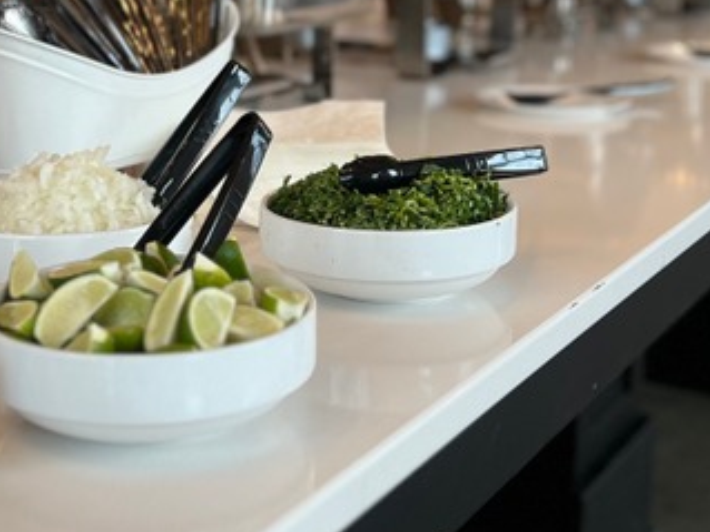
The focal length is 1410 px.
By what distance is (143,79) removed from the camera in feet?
4.03

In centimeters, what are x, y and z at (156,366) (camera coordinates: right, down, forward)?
(-10, 5, 69)

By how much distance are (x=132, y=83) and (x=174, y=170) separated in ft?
0.63

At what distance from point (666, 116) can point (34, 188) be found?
1221 millimetres

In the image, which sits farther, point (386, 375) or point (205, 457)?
point (386, 375)

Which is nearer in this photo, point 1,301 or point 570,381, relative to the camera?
point 1,301

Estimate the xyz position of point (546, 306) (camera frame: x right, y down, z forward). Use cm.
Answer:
(14, 3, 106)

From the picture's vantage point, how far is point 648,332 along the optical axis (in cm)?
128

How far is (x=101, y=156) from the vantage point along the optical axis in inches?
40.4

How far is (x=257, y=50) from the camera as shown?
2.03 metres

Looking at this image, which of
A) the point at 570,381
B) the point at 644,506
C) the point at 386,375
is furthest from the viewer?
the point at 644,506

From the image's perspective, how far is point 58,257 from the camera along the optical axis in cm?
92

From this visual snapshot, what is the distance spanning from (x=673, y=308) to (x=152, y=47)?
1.86ft

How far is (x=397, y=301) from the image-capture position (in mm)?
1026

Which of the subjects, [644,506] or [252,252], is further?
[644,506]

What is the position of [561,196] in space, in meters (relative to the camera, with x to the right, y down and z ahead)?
(0.21, -0.07, 1.44)

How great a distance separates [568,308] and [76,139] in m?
0.46

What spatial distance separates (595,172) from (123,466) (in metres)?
0.94

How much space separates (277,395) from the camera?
736mm

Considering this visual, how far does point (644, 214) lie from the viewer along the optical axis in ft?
4.50

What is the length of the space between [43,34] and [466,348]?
1.91 ft

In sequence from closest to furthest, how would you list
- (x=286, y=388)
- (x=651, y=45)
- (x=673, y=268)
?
1. (x=286, y=388)
2. (x=673, y=268)
3. (x=651, y=45)

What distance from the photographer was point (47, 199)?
37.7 inches
